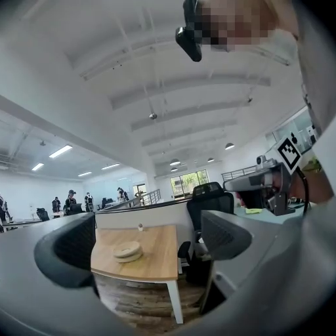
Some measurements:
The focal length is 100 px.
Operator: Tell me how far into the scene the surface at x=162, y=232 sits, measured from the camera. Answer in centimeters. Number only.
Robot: 97.1
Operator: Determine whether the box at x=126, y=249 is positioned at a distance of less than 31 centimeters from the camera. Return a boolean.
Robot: False
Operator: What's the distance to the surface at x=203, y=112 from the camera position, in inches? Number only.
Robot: 143.4
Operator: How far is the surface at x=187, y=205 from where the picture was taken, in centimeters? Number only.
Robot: 115.6
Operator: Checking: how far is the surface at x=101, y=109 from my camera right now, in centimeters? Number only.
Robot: 175.5
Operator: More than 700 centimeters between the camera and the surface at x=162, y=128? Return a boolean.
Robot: False
